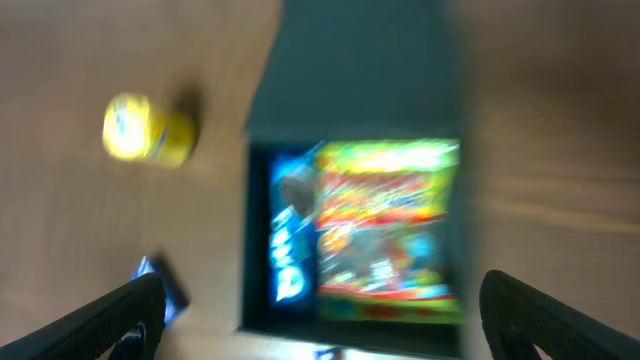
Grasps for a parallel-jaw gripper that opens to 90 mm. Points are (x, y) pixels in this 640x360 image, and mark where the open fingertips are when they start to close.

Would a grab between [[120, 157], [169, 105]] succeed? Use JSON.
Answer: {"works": true}

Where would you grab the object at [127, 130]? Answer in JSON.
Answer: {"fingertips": [[133, 165], [156, 100]]}

